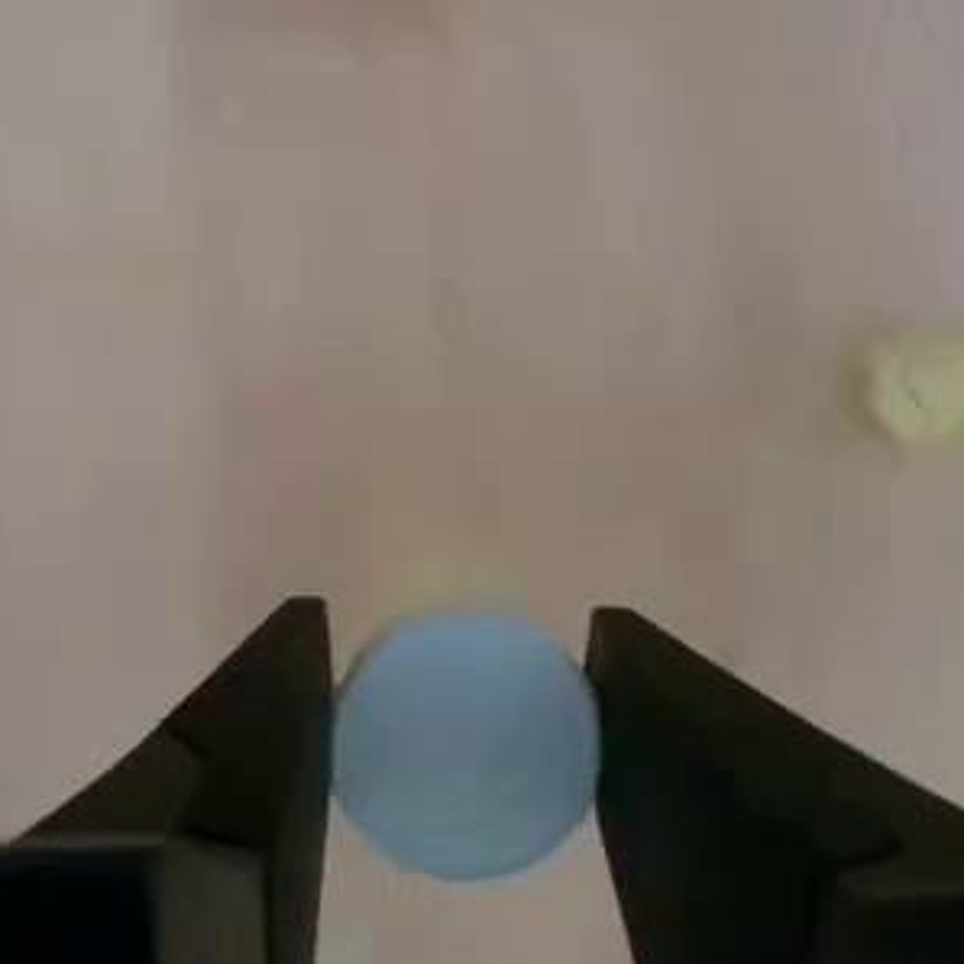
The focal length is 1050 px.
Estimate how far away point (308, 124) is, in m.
0.175
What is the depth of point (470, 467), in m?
0.180
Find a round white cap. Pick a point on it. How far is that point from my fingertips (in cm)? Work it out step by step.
Where the fingertips would meet: pixel (478, 665), depth ≈ 11.0 cm
Round white cap: pixel (470, 735), depth ≈ 9.0 cm
Forward = object depth - fingertip depth = 9.0 - 11.0 = -2.0 cm
Right of the fingertips ≈ -0.2 cm
Down from the fingertips ≈ 0.3 cm
Total distance = √(forward² + right² + down²) = √((-2.0)² + (-0.2)² + 0.3²) = 2.0 cm
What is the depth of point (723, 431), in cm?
18.2
